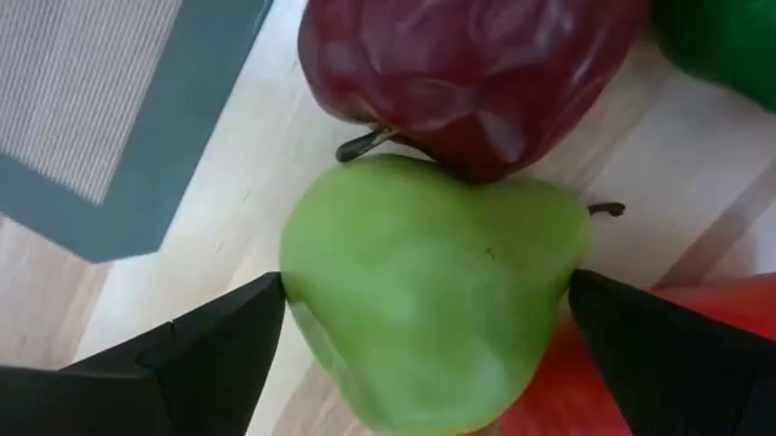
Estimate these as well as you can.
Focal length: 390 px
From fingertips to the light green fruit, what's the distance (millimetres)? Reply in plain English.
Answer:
The light green fruit lies roughly 27 millimetres from the fingertips.
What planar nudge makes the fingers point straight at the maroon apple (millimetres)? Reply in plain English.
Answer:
The end effector points straight at the maroon apple after shifting 5 millimetres to the right and 56 millimetres up.
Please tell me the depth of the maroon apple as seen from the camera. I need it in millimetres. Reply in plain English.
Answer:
From the lens, the maroon apple is about 69 millimetres away.
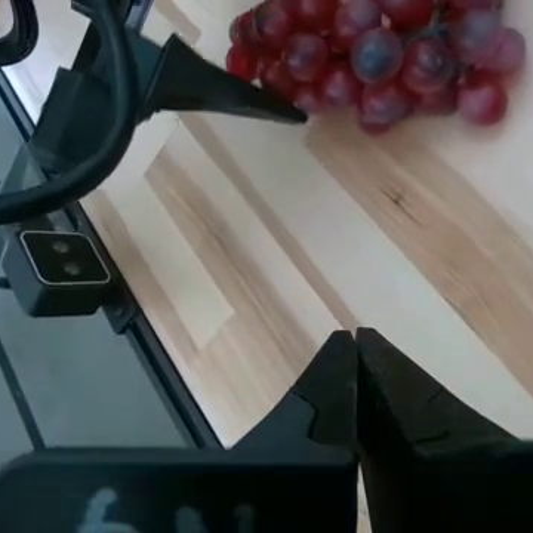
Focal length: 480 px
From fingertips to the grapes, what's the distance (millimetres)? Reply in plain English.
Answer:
The grapes lies roughly 132 millimetres from the fingertips.
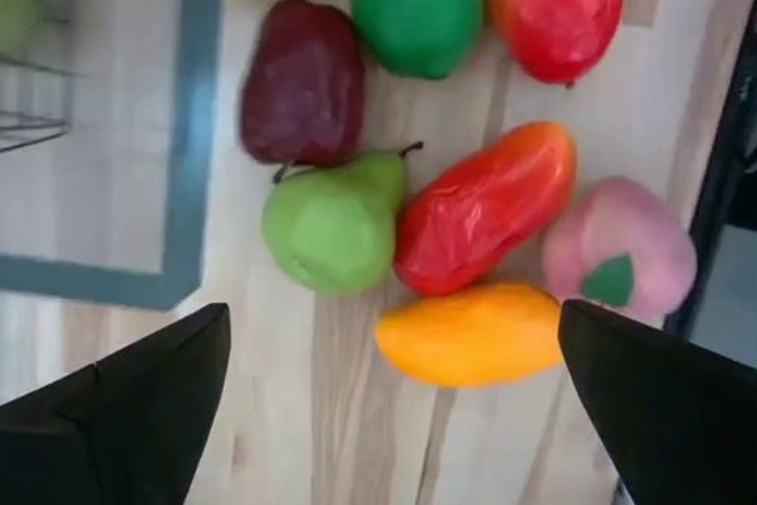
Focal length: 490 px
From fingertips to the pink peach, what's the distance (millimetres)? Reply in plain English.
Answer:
The pink peach lies roughly 177 millimetres from the fingertips.
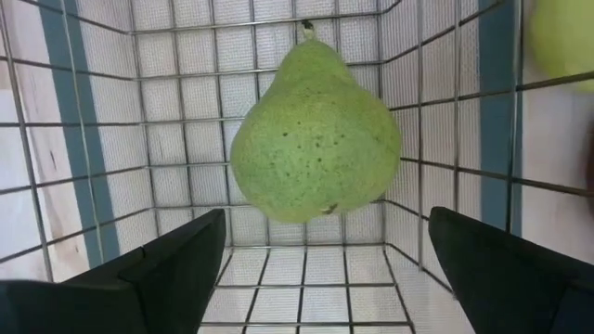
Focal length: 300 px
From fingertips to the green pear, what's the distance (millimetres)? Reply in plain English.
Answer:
The green pear lies roughly 32 millimetres from the fingertips.
